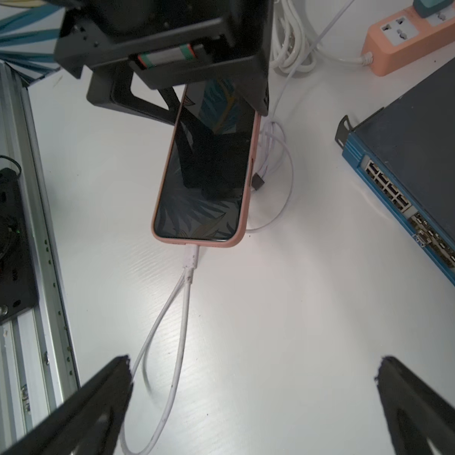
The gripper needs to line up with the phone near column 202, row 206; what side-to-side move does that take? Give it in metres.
0.038 left
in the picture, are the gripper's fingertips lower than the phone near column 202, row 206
yes
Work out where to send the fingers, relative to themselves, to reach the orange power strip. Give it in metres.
0.178 right / 0.139 up / 0.306 forward
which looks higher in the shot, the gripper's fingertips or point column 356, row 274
point column 356, row 274
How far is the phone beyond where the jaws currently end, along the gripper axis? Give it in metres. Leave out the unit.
0.105
